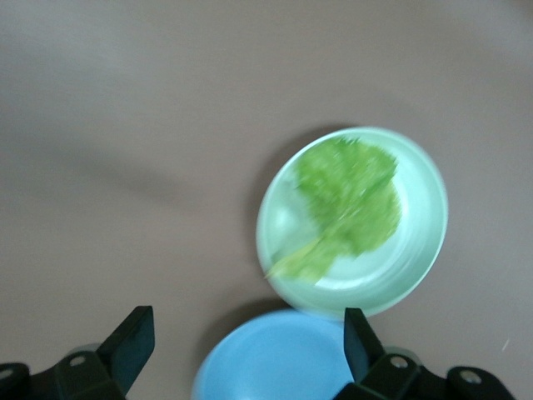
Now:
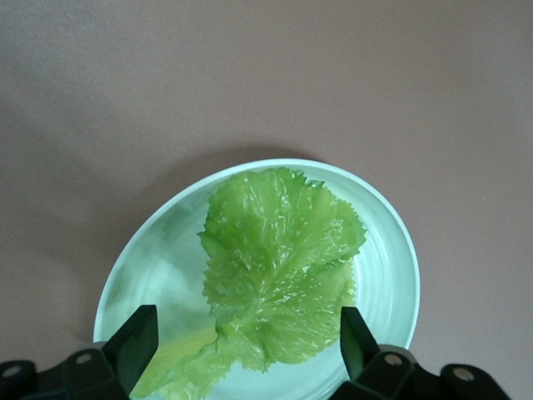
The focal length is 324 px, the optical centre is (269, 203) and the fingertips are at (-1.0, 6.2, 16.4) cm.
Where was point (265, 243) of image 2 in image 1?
[332, 184]
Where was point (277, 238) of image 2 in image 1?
[339, 179]
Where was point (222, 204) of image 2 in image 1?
[303, 169]
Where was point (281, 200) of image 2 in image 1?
[335, 157]
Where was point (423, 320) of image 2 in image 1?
[453, 201]
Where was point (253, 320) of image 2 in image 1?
[339, 230]
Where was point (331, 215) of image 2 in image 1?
[367, 157]
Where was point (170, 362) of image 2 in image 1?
[299, 259]
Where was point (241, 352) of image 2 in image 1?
[338, 248]
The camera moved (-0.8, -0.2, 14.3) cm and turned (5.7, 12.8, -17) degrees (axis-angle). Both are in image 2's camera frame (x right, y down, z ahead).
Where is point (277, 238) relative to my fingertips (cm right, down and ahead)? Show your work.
Match in image 1: (339, 179)
Lens distortion: small, but the point shifts too little to triangulate reliably
Depth by eye ≈ 15.7 cm
Right of the camera = (x − centre x) × depth ÷ focal length = (277 − 269) × 15.7 ÷ 324 = 0.4 cm
Down from the camera = (y − centre y) × depth ÷ focal length = (238 − 203) × 15.7 ÷ 324 = 1.7 cm
From the fingertips = (right, down, depth) − fingertips = (0.4, 1.7, 15.7) − (-1.0, 6.2, 16.4) = (1.4, -4.5, -0.7) cm
Would the fingertips close on that exact spot? no
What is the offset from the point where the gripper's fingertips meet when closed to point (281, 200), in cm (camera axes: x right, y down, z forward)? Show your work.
Match in image 1: (335, 157)
Lens distortion: small, but the point shifts too little to triangulate reliably
Depth by eye ≈ 15.9 cm
Right of the camera = (x − centre x) × depth ÷ focal length = (281 − 269) × 15.9 ÷ 324 = 0.6 cm
Down from the camera = (y − centre y) × depth ÷ focal length = (200 − 203) × 15.9 ÷ 324 = -0.1 cm
From the fingertips = (right, down, depth) − fingertips = (0.6, -0.1, 15.9) − (-1.0, 6.2, 16.4) = (1.6, -6.3, -0.5) cm
Would the fingertips close on that exact spot? no
